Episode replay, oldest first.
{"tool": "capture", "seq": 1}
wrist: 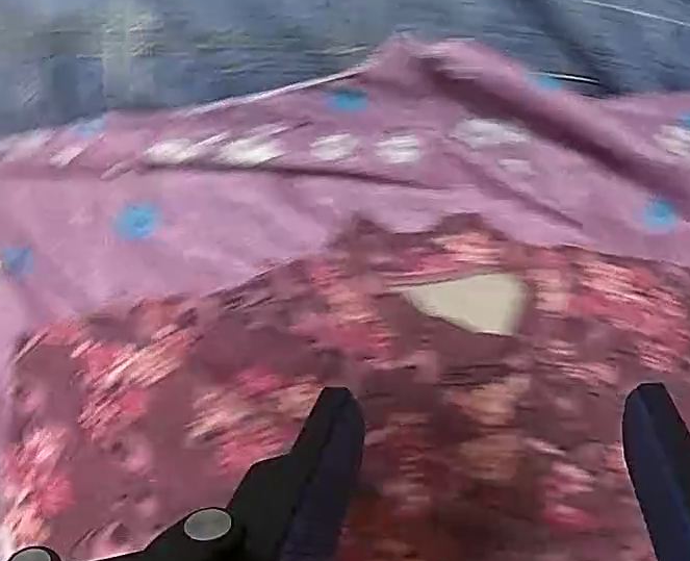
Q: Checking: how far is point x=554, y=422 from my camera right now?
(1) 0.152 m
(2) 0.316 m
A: 2
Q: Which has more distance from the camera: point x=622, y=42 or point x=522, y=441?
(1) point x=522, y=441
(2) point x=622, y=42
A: 2
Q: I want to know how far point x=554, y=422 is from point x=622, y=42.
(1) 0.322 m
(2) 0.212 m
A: 1
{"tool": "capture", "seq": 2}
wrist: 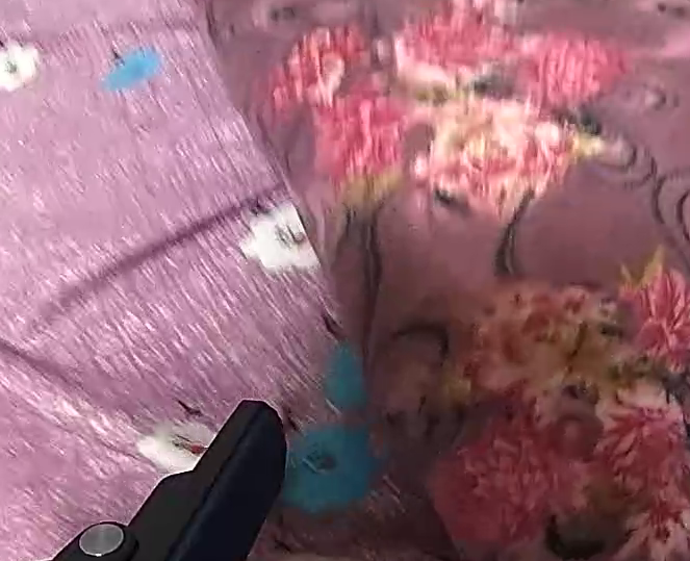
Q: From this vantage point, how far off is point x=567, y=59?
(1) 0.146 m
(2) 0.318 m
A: 1
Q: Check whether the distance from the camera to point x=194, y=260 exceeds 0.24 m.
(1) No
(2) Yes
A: 1
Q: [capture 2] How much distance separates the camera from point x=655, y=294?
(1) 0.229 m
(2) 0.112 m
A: 2
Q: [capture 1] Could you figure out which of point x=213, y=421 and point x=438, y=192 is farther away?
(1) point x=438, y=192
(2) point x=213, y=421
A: 1
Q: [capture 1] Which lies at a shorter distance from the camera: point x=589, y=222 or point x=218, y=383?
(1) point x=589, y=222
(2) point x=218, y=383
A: 2
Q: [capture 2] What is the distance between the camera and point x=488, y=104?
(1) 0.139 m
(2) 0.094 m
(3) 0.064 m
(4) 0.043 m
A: 1
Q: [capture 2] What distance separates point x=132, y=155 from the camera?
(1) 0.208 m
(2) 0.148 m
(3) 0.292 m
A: 1
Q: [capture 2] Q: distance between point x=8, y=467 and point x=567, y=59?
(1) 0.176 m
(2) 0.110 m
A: 1
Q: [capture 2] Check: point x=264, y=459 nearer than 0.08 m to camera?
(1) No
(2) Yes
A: 1
